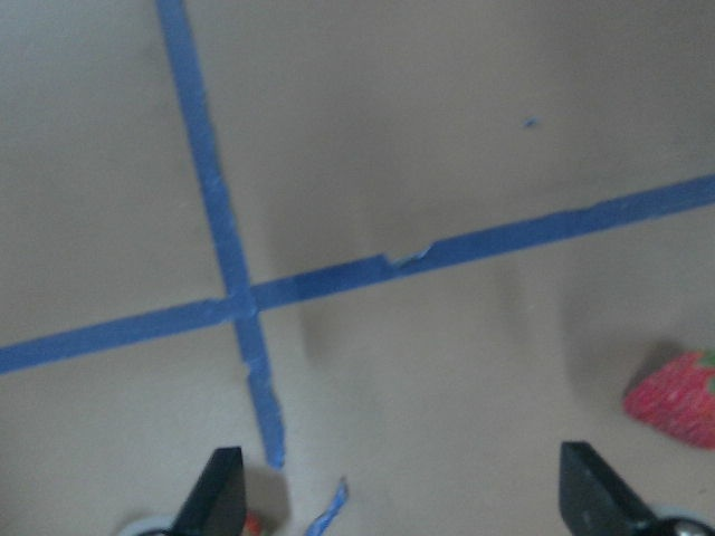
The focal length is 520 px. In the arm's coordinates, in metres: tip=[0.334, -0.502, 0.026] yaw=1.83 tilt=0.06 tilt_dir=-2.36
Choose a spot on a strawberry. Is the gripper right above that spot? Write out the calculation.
Strawberry: at (674, 401)
Going straight down, the gripper lands at: (395, 422)
Offset right in the picture: about 0.088 m
Offset up in the picture: about 0.014 m
Picture right, in the arm's axes = (cos(yaw), sin(yaw)) = (cos(1.83), sin(1.83)) = (-0.256, 0.967)
Picture up, in the arm's axes = (-sin(yaw), cos(yaw)) = (-0.967, -0.256)
Move = offset right * picture right + offset up * picture up = 0.088 * (-0.256, 0.967) + 0.014 * (-0.967, -0.256) = (-0.036, 0.082) m
Target = tip + move = (0.334, -0.502) + (-0.036, 0.082) = (0.298, -0.420) m
Length of the move = sqrt((-0.036)^2 + 0.082^2) = 0.090 m
Lined up (within 0.02 m)? 0.090 >= 0.02, so no
